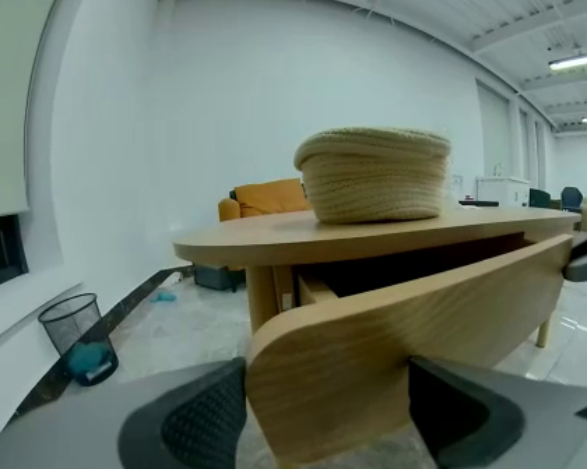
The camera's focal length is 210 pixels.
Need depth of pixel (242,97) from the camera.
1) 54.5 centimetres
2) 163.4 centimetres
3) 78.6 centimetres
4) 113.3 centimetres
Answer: 2
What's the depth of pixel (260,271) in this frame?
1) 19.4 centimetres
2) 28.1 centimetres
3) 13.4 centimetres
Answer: 1
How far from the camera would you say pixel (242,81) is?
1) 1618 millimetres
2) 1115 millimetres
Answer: 1
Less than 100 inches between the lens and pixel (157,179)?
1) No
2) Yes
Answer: 2
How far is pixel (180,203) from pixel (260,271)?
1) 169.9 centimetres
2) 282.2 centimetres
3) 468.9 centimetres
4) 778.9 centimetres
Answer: 1
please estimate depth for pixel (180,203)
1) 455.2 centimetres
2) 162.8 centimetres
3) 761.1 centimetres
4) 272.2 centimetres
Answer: 2
